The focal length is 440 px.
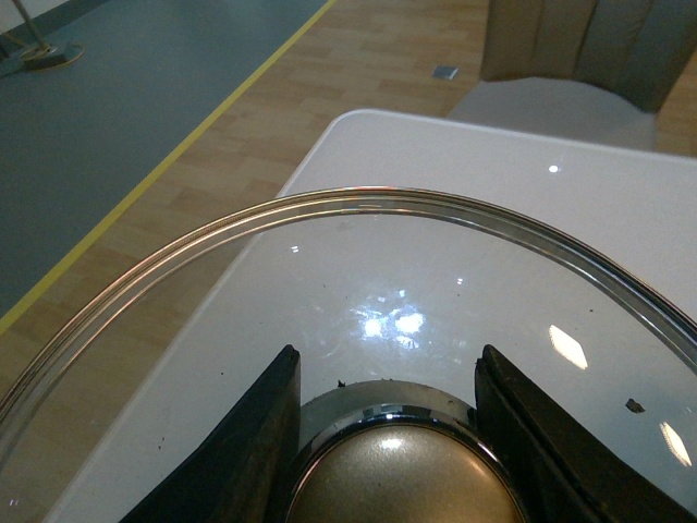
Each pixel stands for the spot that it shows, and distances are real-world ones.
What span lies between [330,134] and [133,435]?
0.41 m

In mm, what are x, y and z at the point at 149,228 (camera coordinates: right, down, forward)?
(-720, -147, 1578)

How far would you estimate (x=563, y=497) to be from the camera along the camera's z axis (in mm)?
65

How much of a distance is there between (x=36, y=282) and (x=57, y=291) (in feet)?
0.26

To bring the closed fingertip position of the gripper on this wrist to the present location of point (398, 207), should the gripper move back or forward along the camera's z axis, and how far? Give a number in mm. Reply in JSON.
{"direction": "forward", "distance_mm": 70}

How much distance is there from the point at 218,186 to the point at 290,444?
5.658ft

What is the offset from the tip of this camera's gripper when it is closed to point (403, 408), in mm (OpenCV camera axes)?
(1, 4, -22)

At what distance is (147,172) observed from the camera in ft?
5.77

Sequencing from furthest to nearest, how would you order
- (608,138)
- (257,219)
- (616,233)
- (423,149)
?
(608,138), (423,149), (616,233), (257,219)

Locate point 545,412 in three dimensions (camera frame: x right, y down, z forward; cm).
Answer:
(3.5, 2.5, 7.6)

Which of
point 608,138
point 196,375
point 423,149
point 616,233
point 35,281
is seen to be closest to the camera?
point 196,375

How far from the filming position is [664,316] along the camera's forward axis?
0.459 feet

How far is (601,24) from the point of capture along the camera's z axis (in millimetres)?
1054

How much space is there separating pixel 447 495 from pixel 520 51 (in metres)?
1.32

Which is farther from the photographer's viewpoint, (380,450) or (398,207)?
(398,207)

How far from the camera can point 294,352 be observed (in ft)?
0.31

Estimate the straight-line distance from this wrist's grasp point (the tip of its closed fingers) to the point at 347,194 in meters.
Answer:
0.09

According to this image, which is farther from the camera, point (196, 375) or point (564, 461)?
point (196, 375)

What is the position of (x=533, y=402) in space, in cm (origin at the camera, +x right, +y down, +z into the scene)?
(3.3, 2.4, 7.8)

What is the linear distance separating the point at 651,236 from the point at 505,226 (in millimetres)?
359

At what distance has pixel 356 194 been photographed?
0.17 m

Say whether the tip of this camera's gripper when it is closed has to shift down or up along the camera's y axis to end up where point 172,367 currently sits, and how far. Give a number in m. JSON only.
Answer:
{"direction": "down", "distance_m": 0.066}

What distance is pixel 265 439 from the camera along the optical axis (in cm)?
6.9

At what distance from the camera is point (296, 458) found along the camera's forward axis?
0.08m

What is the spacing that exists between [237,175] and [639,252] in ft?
5.04

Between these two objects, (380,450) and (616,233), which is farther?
(616,233)

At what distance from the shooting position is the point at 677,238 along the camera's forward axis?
425 millimetres
